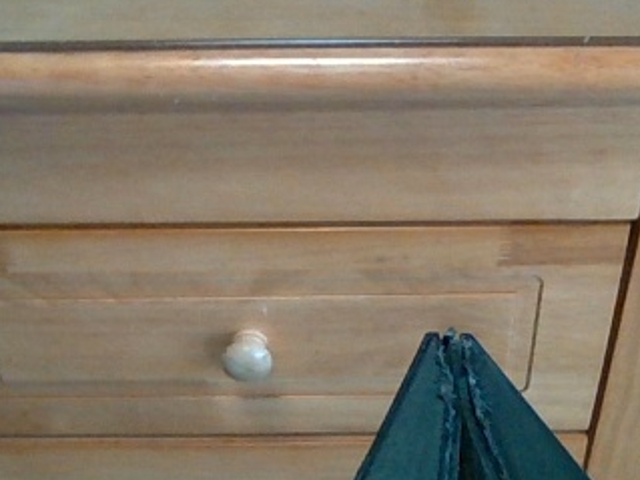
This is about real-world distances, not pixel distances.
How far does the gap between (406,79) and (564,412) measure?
9.14 inches

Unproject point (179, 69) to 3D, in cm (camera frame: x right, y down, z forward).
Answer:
(-5.5, -6.7, 31.3)

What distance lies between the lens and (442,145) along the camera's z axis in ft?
1.114

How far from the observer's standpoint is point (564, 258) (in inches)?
14.88

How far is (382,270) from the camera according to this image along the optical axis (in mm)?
387

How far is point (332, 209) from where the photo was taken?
14.35 inches

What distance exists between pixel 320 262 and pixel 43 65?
0.152 meters

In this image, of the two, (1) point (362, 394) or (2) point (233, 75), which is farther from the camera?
(1) point (362, 394)

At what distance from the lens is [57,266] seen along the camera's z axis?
1.291 feet

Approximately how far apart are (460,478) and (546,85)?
250 millimetres

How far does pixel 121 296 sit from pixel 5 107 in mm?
116

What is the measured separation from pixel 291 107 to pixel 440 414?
25.9cm

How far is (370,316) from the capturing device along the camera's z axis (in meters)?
0.405

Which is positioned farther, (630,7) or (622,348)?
(622,348)

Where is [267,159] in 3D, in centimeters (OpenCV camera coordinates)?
(-2.2, -3.5, 34.8)

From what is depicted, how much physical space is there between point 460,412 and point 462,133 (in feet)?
0.867

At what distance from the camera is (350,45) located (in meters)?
0.312

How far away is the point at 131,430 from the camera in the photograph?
46.6cm

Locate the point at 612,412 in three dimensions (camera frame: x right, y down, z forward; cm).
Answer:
(16.2, 9.5, 44.2)

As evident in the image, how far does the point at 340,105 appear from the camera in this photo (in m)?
0.324
